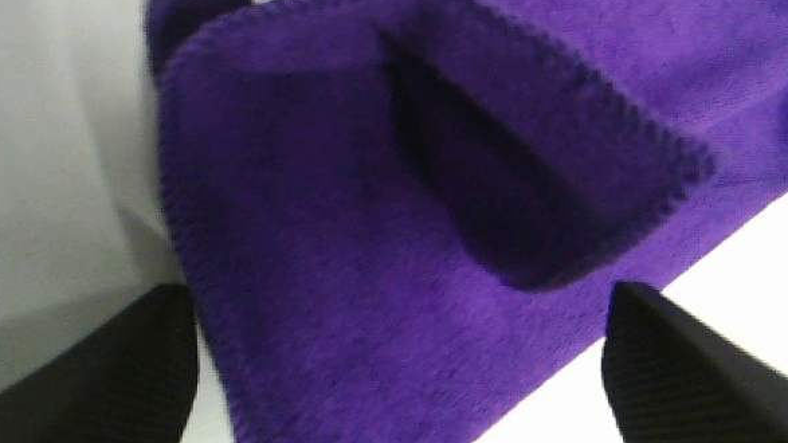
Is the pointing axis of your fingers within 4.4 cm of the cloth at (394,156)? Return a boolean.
true
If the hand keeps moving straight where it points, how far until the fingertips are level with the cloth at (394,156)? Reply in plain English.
For the fingertips to be even with the cloth at (394,156), the arm must advance 3 cm.
